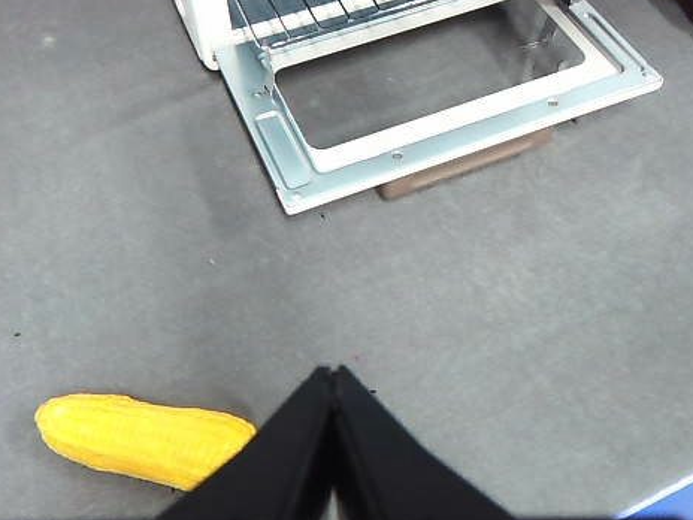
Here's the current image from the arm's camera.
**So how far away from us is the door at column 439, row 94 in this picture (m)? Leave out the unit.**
0.547

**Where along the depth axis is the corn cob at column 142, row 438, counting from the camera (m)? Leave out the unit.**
0.370

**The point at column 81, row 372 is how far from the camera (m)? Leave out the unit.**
0.431

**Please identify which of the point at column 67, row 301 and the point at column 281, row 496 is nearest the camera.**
point at column 281, row 496

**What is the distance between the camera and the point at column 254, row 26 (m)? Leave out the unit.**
0.497

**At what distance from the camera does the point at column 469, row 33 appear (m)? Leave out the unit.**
0.580

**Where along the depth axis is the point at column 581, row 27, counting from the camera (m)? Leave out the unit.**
0.538

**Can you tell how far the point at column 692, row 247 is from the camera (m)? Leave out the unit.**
0.479

